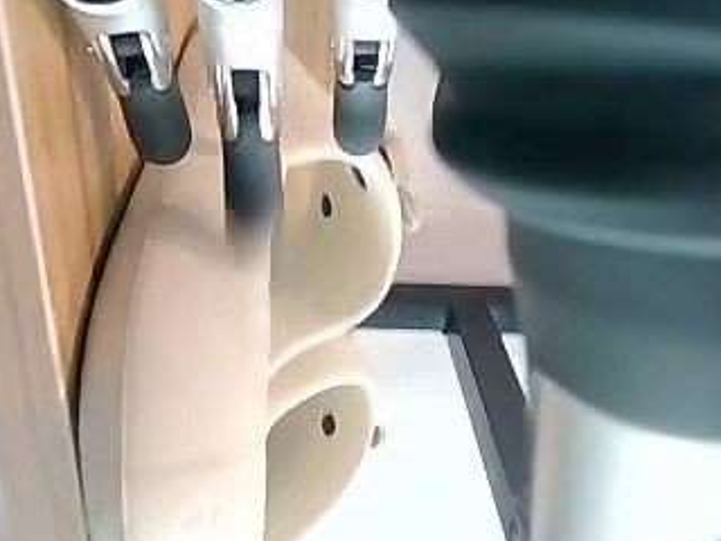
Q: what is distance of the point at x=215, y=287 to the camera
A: 12.0 centimetres
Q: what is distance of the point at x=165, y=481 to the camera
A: 11.1 centimetres
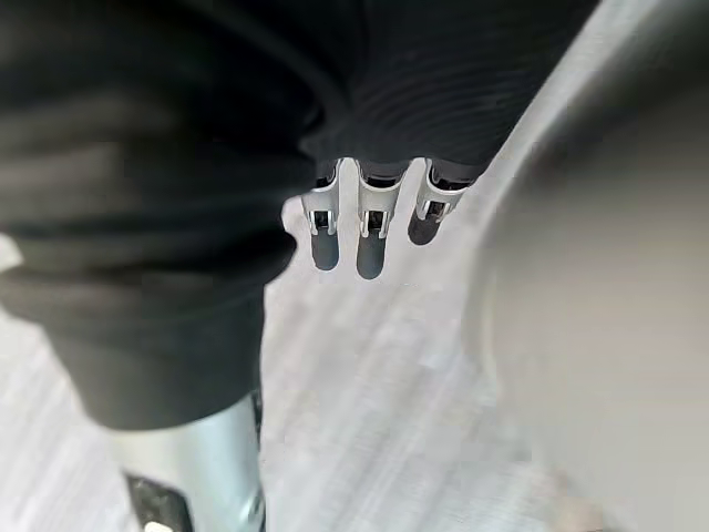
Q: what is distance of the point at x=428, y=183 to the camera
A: 13.1 centimetres
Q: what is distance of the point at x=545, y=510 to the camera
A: 47.0 centimetres
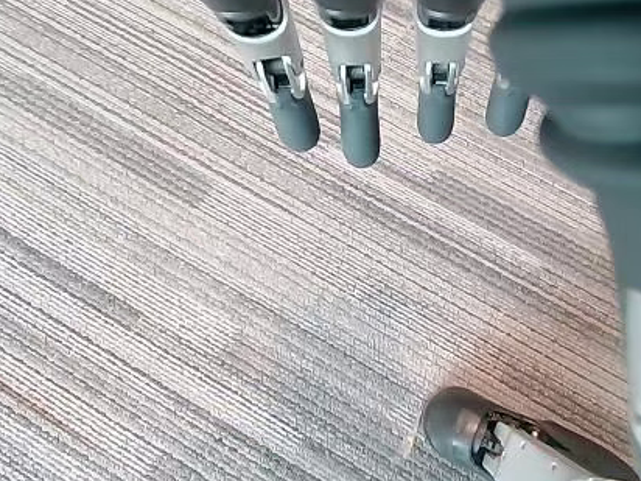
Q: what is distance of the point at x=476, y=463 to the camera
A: 41.4 centimetres
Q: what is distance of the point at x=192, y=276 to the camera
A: 52.7 centimetres
